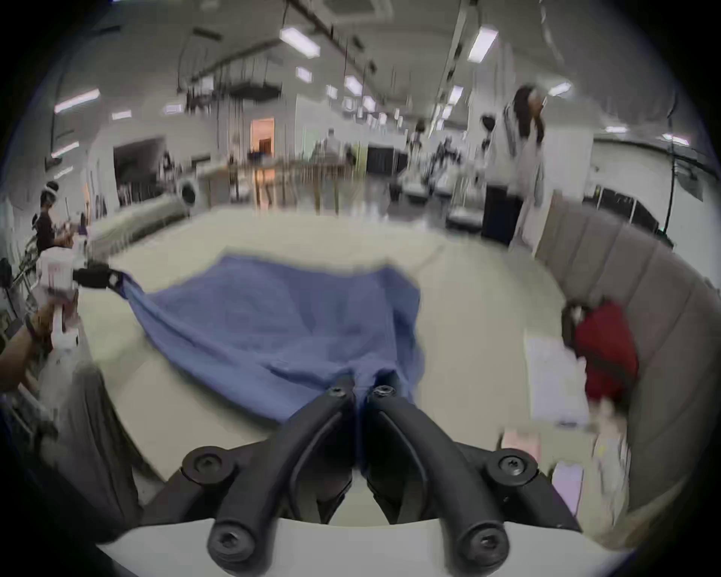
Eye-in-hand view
Along the viewing direction, how far away is the spot at <201, 235>, in feet? Leave out the unit. 2.6
Tell me the distance from the viewpoint to the spot at <350, 197>. Measure in feet. Leave out the unit. 12.7
Does the spot at <231, 121> or the spot at <391, 210> sit farther from the camera? spot at <231, 121>
From the camera's point of view, is the spot at <436, 189> more than 20 feet away? Answer yes or no. No
